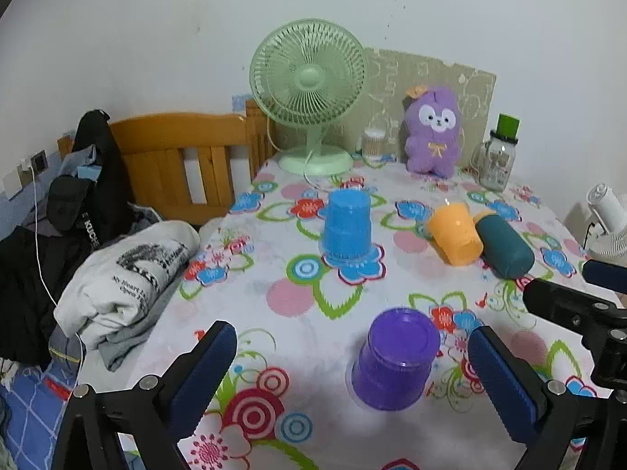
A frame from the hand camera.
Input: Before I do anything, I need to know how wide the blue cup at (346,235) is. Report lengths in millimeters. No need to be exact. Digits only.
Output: 58
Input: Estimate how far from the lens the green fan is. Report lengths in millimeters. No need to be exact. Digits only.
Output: 410
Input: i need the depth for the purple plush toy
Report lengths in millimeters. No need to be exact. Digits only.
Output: 583
